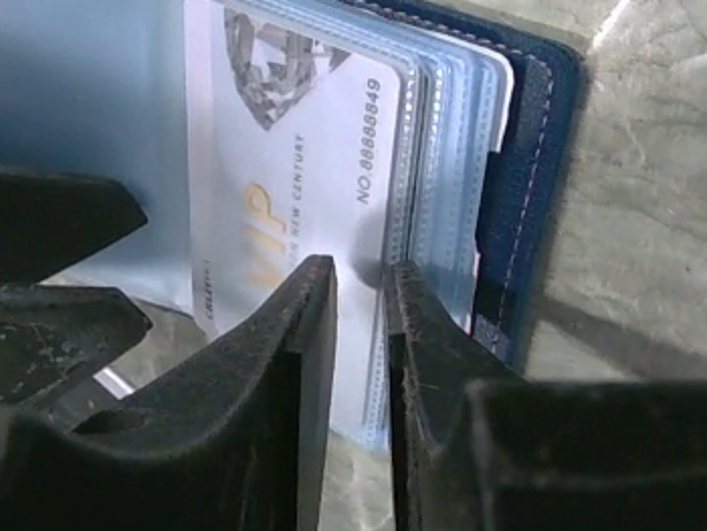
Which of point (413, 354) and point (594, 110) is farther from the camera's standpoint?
point (594, 110)

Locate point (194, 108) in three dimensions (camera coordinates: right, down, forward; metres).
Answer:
(-0.034, -0.034, 0.170)

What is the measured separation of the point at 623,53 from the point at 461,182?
0.116 ft

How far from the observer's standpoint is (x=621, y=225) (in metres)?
0.13

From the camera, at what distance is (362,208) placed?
0.15m

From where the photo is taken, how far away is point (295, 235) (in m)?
0.17

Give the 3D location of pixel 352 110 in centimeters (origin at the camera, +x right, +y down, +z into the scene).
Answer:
(0.0, -2.8, 14.0)

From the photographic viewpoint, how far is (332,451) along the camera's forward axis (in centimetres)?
21.5

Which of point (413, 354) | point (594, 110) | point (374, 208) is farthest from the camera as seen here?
point (374, 208)

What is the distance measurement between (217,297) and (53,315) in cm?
4.6

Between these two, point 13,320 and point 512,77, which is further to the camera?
point 13,320

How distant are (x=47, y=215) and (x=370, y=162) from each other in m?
0.09

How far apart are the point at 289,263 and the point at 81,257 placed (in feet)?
0.20

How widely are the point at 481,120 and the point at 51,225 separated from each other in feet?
0.37

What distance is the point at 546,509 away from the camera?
1.24 inches

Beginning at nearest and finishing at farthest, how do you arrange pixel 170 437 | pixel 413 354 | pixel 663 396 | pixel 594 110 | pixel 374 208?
pixel 663 396
pixel 170 437
pixel 413 354
pixel 594 110
pixel 374 208

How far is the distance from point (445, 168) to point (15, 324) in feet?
0.29

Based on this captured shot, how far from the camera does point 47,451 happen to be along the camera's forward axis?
0.04m

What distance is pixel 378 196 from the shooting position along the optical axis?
0.14 metres

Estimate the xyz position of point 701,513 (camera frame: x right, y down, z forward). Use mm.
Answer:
(13, 10, 31)

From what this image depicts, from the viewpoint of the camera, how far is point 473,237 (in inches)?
5.64

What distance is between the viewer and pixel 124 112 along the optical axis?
0.18 metres

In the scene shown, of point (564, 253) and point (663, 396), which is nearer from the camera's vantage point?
point (663, 396)
